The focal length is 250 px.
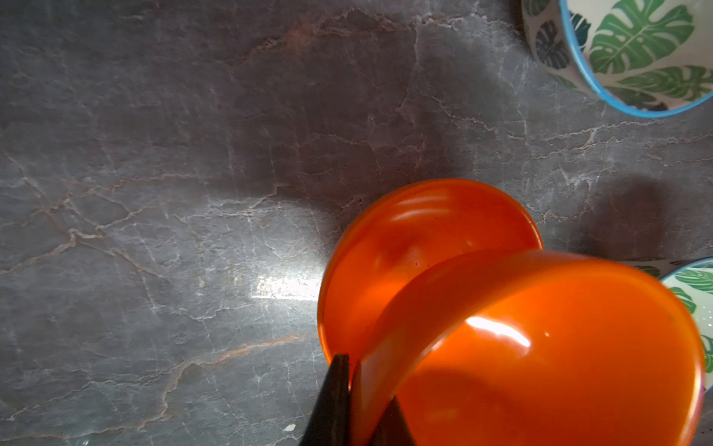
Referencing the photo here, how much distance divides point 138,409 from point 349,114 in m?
0.22

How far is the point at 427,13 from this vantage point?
0.443 ft

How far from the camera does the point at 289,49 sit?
0.13 metres

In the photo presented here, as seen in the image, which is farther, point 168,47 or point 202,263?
point 202,263

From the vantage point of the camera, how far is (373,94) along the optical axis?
0.14m

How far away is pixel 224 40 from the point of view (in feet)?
0.40

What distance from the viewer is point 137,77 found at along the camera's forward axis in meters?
0.12

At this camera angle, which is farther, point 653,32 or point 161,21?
point 653,32

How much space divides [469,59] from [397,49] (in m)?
0.04

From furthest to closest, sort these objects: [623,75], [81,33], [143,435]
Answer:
[143,435]
[623,75]
[81,33]

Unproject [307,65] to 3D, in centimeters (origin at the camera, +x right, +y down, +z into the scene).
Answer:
(-2.5, -7.7, 13.2)

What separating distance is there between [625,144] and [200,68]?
0.899ft

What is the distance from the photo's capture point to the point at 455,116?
15.3 centimetres

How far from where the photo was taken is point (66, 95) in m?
0.12

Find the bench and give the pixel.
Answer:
[152, 191]

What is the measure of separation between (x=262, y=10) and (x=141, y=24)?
54 millimetres

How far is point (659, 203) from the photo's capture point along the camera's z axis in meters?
0.20

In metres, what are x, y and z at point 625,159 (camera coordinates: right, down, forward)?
(0.196, -0.043, 0.184)
